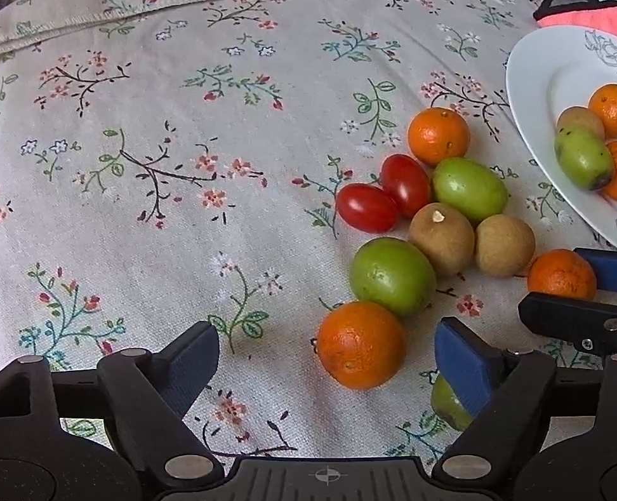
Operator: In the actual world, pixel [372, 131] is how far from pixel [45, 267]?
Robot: They're about 16.9 cm apart.
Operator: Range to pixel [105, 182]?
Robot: About 20.4 cm from the camera.
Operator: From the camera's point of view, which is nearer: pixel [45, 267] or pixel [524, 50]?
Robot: pixel [45, 267]
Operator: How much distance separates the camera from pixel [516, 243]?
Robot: Depth: 18.1 cm.
